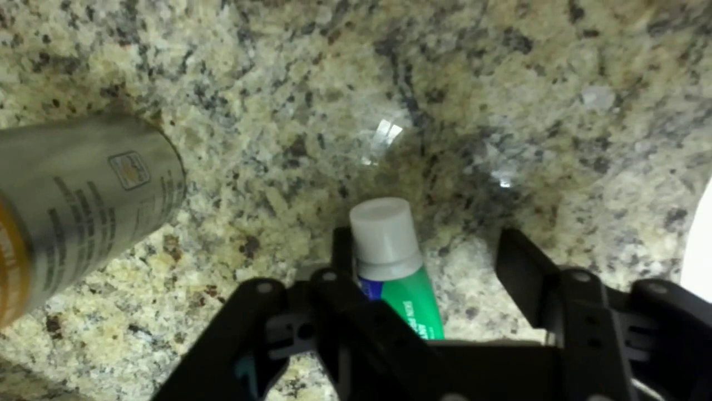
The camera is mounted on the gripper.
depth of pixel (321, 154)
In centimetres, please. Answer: About 15.5 centimetres.
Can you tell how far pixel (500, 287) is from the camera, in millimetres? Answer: About 164 millimetres.
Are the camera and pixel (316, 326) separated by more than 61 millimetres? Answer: Yep.
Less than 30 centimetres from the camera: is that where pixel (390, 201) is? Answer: Yep.
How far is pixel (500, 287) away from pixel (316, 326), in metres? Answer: About 0.083 metres.
